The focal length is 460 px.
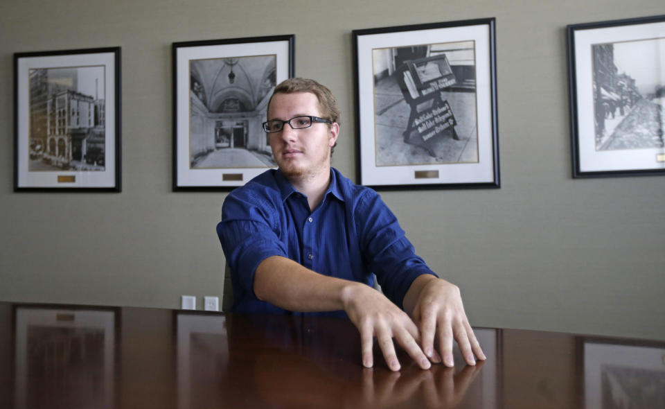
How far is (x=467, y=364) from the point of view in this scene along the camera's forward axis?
77 centimetres

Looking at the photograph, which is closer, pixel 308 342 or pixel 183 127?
pixel 308 342

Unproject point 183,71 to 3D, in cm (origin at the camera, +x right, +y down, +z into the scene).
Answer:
(-90, -80, 278)

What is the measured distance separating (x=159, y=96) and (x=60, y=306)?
1838 mm

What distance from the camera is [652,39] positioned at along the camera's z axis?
2.28 metres

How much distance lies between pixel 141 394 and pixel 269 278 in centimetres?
43

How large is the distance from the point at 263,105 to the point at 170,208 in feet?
2.79

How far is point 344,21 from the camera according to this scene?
262cm

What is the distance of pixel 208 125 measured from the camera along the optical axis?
109 inches

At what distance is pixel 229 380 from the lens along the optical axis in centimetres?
69

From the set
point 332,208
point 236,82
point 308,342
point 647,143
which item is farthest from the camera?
point 236,82

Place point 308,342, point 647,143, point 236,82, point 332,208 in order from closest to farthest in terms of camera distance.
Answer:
point 308,342 < point 332,208 < point 647,143 < point 236,82

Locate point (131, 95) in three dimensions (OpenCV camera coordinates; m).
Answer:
(-1.25, -0.68, 2.87)

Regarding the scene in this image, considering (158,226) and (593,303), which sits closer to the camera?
(593,303)

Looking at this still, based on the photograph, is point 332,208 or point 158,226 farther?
point 158,226

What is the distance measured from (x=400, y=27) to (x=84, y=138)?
2.06m

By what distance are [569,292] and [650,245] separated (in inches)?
17.6

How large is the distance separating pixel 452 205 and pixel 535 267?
53 cm

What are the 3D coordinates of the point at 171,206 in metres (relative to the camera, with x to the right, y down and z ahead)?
(-0.98, 0.01, 2.81)

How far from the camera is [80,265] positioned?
2939 millimetres

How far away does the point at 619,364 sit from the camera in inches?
29.7

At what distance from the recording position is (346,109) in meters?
2.63

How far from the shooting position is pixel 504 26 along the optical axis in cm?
244
